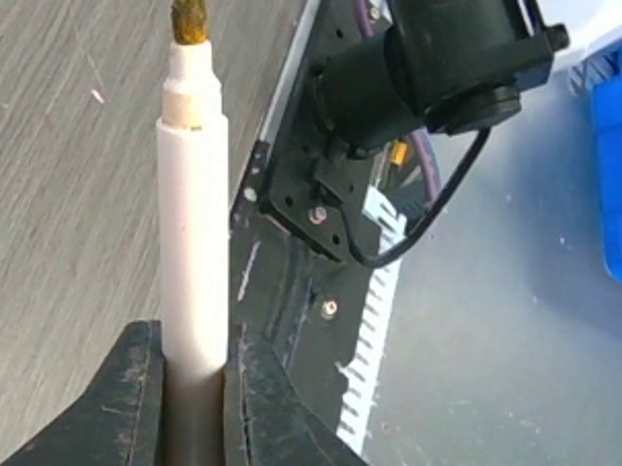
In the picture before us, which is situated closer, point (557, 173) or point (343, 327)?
point (343, 327)

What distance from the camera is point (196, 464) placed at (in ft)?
0.280

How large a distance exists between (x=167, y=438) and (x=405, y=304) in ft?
1.572

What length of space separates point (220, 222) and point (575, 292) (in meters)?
0.656

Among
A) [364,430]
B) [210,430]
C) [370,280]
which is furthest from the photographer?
[370,280]

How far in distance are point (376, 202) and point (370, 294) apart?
6.5cm

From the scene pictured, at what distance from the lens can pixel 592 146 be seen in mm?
824

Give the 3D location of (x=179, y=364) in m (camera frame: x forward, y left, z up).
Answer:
(0.118, 0.018, -0.018)

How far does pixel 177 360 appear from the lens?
0.118m

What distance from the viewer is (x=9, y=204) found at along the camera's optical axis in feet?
1.257

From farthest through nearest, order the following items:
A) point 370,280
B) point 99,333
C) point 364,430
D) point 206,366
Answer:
point 370,280 > point 364,430 > point 99,333 > point 206,366

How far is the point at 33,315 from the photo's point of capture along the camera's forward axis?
1.239 ft

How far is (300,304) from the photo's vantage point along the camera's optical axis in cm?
49.9

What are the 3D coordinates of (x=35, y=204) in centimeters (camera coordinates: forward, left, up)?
(39.4, 12.6, 1.3)

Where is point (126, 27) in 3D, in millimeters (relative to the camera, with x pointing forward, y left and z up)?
(464, 99, 109)

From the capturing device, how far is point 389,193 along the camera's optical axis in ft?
1.930

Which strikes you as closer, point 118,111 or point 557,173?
point 118,111

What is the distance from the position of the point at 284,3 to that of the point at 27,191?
9.67 inches

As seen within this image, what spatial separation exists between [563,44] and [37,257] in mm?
272

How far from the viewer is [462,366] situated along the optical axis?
1.952 feet

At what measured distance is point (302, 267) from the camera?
50.9 cm

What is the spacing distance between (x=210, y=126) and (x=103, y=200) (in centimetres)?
32.7

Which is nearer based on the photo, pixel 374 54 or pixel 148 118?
pixel 148 118
